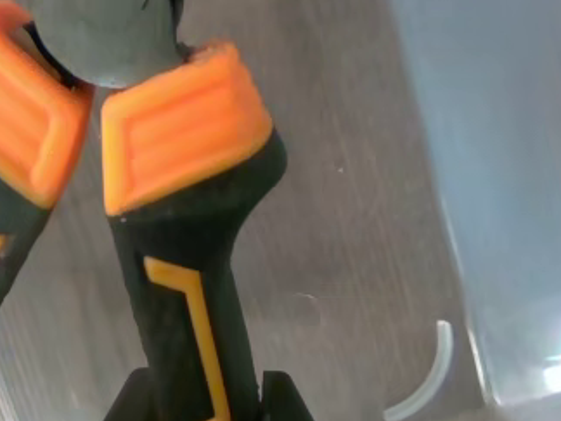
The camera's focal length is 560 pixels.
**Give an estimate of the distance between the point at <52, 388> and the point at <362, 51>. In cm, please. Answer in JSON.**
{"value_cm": 15.5}

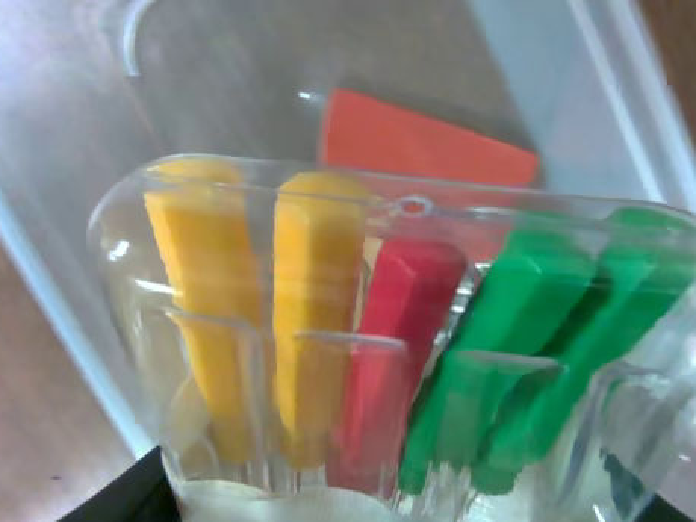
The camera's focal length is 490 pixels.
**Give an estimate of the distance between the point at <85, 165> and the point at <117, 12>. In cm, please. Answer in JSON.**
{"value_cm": 7.4}

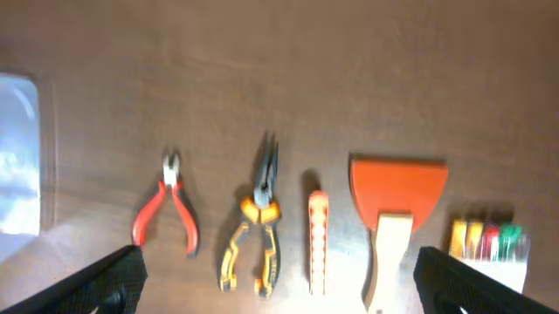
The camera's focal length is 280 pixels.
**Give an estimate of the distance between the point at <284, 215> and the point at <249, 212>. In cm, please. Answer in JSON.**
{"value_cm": 4.2}

